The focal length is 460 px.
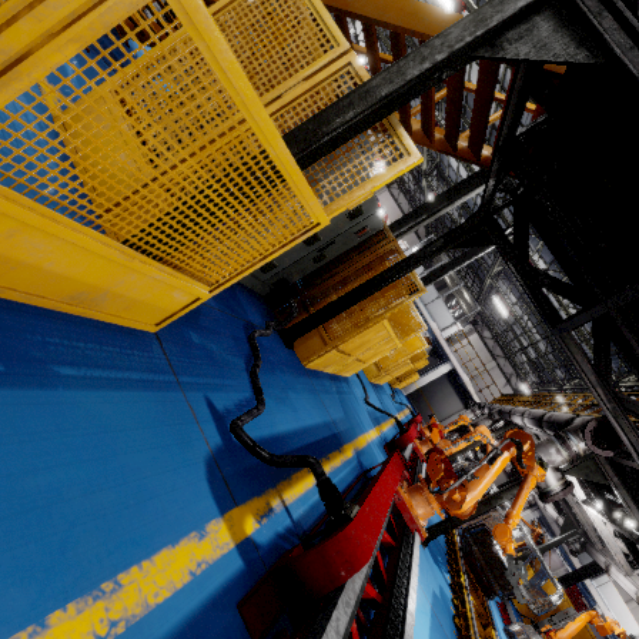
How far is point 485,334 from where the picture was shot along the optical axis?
4079cm

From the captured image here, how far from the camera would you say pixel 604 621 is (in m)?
10.3

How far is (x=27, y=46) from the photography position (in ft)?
4.47

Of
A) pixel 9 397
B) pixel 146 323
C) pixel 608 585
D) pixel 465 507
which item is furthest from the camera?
pixel 608 585

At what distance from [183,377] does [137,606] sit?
1719mm

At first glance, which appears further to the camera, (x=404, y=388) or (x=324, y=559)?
(x=404, y=388)

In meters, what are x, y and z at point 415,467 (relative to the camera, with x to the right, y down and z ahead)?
(2.60, 3.98, 11.83)

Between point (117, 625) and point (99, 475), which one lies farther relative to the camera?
point (99, 475)

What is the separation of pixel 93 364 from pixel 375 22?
4.53 m

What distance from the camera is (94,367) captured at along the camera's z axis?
8.36ft

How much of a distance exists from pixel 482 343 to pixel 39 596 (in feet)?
139

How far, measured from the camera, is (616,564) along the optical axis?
36.6ft

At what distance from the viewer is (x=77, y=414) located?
223cm

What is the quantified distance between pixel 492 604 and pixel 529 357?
75.5 ft

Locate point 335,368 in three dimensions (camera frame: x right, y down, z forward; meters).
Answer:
(0.36, 1.02, 9.06)

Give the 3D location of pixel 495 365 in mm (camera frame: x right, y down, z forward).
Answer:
(15917, 4295, 39952)

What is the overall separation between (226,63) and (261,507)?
2840 millimetres

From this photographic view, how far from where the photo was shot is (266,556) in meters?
3.00

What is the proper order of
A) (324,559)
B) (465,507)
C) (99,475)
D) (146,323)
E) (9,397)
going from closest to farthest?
(9,397) → (99,475) → (324,559) → (146,323) → (465,507)

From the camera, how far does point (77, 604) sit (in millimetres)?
1662

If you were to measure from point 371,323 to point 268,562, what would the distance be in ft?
14.8

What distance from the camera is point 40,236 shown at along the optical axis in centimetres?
204

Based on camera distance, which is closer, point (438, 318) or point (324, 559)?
point (324, 559)
